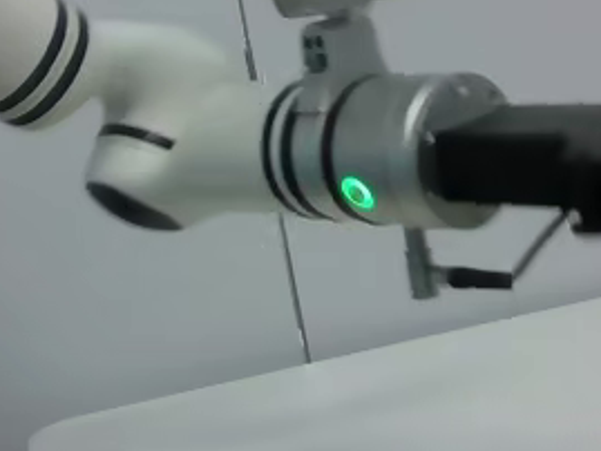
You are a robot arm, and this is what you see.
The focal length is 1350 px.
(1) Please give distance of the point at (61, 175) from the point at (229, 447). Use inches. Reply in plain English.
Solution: About 9.0in.
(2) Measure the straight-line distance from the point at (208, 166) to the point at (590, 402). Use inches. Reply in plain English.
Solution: About 10.5in, straight-line.
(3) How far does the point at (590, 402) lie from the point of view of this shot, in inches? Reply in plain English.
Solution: I'd say 28.4in.
